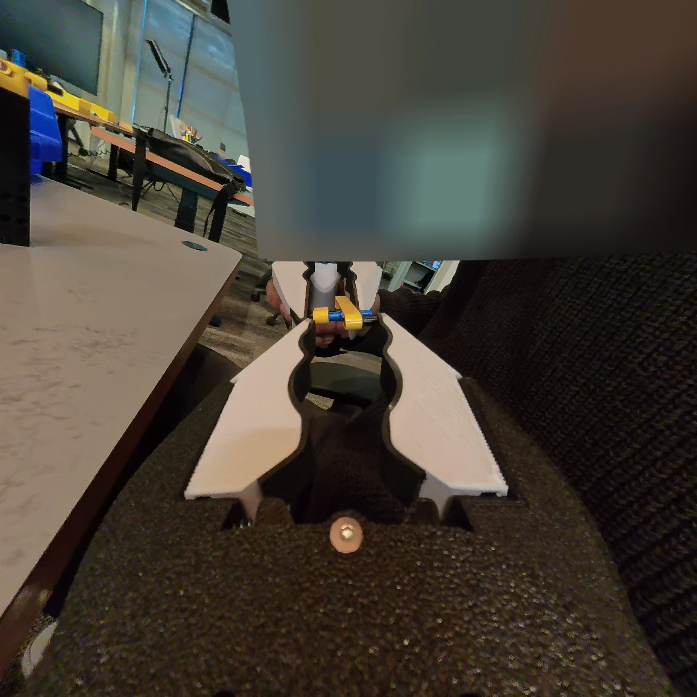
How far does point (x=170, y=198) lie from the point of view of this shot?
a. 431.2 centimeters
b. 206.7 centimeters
a
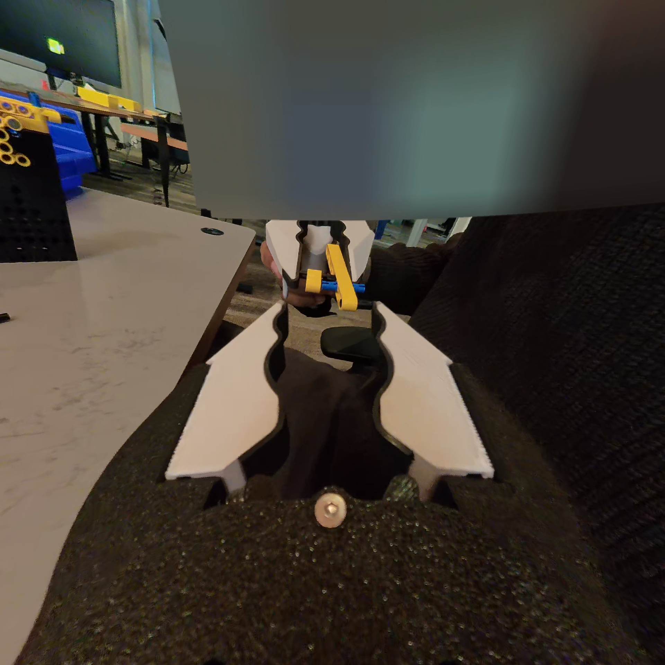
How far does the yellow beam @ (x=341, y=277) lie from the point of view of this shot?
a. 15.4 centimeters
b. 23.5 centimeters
a
